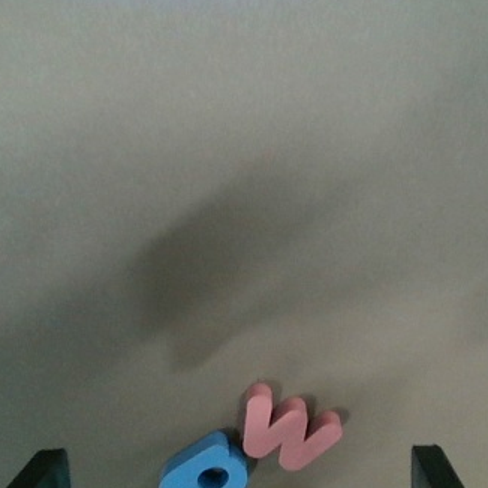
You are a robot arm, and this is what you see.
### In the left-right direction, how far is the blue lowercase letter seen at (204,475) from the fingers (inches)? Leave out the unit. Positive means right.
-0.6

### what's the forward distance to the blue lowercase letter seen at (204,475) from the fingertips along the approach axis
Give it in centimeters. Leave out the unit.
4.4

